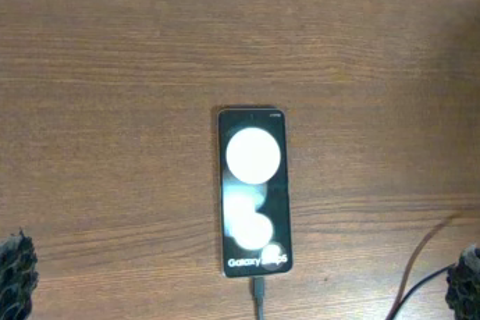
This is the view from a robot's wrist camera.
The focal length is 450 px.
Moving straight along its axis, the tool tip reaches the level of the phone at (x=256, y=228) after 28.0 cm.
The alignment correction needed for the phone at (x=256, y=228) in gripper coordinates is 0.4 cm right and 23.2 cm down.
